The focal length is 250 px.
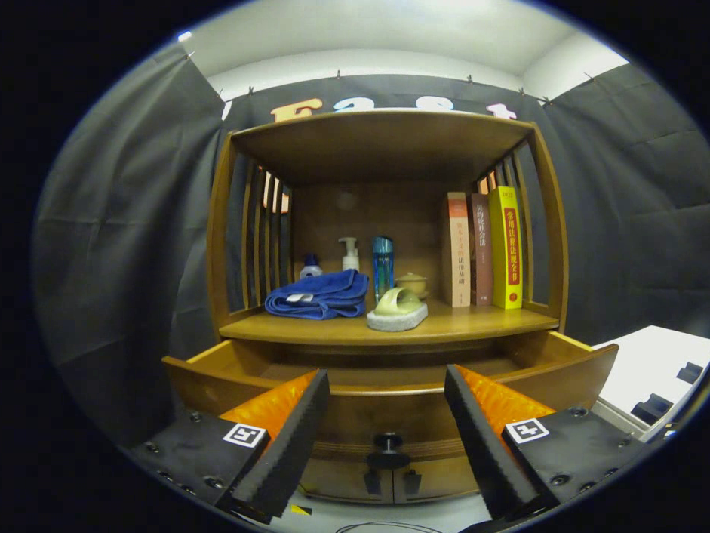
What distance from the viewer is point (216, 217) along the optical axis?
1.224ft

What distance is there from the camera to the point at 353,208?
0.715 meters

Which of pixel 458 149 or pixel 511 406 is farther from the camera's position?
pixel 458 149

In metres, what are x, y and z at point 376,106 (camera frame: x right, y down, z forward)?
(0.076, -0.942, 1.015)

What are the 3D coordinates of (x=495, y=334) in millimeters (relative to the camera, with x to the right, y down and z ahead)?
(198, 112, 299)

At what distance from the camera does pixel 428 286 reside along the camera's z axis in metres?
0.684

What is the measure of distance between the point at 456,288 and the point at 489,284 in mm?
77

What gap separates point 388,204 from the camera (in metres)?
0.702

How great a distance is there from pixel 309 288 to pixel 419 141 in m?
0.416

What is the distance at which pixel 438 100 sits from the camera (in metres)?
0.994

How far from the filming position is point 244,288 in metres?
0.471

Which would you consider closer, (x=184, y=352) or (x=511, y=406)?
(x=511, y=406)

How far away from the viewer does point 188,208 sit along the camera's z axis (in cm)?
96.8

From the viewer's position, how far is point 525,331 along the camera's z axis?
0.295m

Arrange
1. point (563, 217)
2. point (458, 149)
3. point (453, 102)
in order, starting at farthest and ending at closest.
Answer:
point (453, 102) > point (458, 149) > point (563, 217)

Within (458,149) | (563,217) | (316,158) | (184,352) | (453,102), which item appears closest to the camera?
(563,217)

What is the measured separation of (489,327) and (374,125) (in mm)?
445

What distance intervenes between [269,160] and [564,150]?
5.039 ft

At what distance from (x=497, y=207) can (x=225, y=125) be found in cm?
152.8

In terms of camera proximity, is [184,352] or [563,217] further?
[184,352]

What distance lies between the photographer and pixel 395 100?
1.009 metres

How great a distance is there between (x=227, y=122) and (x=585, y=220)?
2131mm

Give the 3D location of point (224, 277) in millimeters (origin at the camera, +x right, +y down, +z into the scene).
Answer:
(-233, 20, 397)
